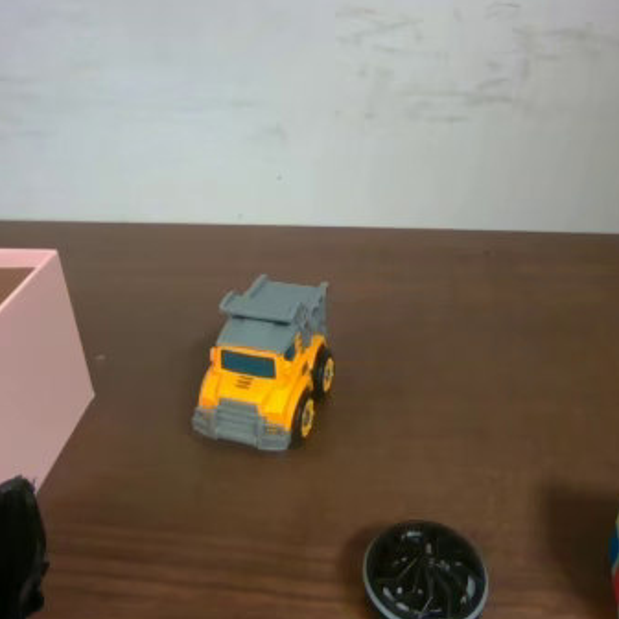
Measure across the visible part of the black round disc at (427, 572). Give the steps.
Physical size ≈ 5.1 cm
Edges: (363, 572), (485, 572)
Size in the image = 485 - 363 = 122 px
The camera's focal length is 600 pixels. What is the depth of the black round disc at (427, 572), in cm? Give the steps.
Distance = focal length · physical size / size in the image = 600 · 5.1 / 122 = 25.1 cm
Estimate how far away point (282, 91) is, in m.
0.572
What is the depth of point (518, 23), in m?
0.537
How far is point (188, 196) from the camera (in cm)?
62.4
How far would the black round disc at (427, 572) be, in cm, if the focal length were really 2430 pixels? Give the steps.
Distance = focal length · physical size / size in the image = 2430 · 5.1 / 122 = 101.6 cm
